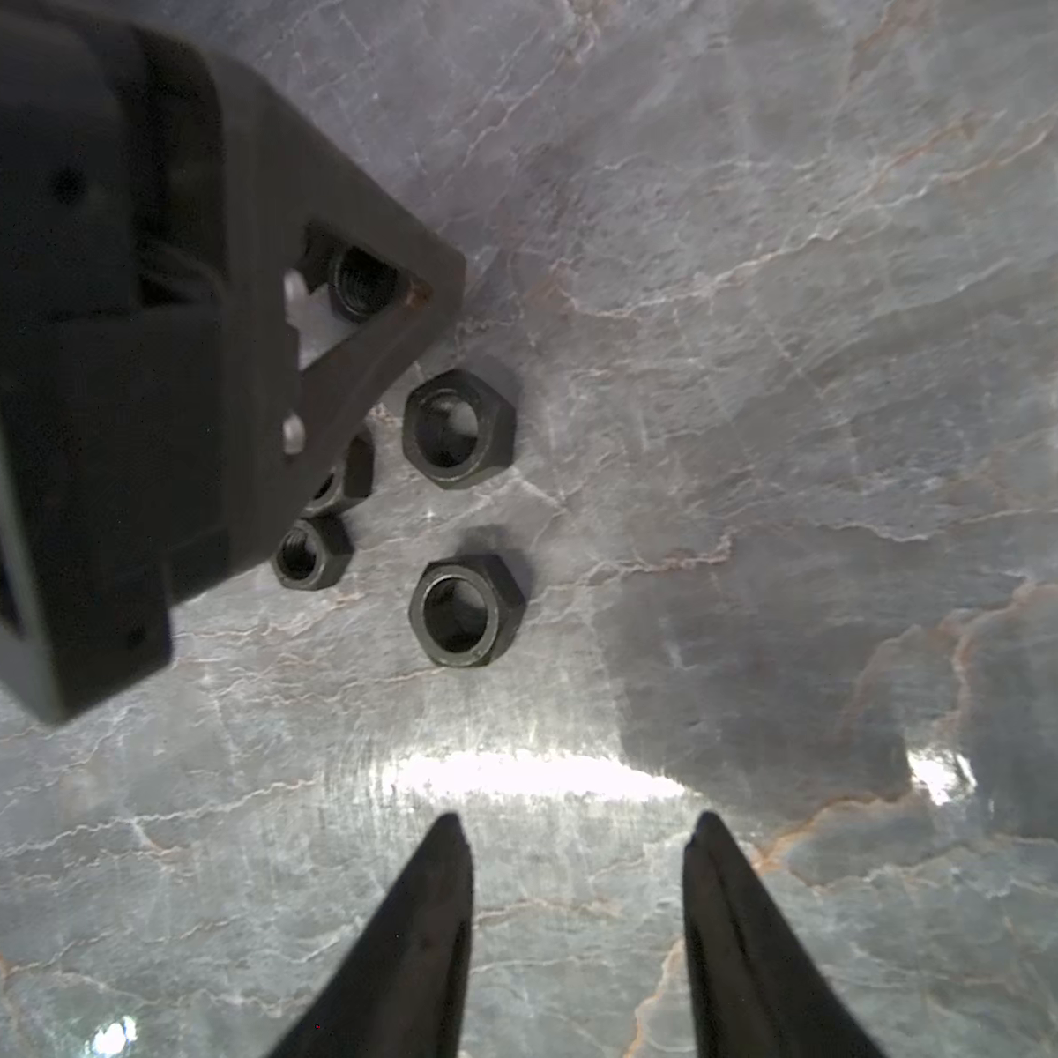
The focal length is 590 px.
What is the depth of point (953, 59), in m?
0.12
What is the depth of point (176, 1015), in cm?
18.0
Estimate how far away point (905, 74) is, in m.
0.12
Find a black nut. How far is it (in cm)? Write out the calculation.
Location: (458, 416)
Endpoints: (403, 429), (515, 429)
Size in the image = 515 - 403 = 112 px
Physical size ~ 2.6 cm
Depth = focal length * physical size / size in the image = 590 * 2.6 / 112 = 13.7 cm
